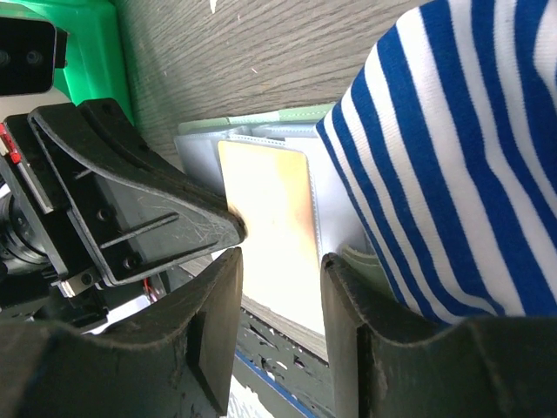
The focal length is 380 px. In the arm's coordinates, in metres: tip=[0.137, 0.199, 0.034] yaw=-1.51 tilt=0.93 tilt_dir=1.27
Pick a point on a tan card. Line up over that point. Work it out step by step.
Tan card: at (267, 205)
Going straight down, the gripper lands at: (308, 244)
Error right in the image ≈ -0.026 m
Error up in the image ≈ 0.007 m
Image right, in the arm's axes = (cos(yaw), sin(yaw)) = (cos(-1.51), sin(-1.51)) = (0.061, -0.998)
Image up, in the arm's axes = (-sin(yaw), cos(yaw)) = (0.998, 0.061)
Move = error right × image right + error up × image up = -0.026 × (0.061, -0.998) + 0.007 × (0.998, 0.061) = (0.005, 0.026) m
Goal = tip + move = (0.137, 0.199) + (0.005, 0.026) = (0.142, 0.225) m
Length of the move = √(0.005² + 0.026²) = 0.026 m
Lined up to begin with (within 0.02 m)? 0.026 ≥ 0.02, so no
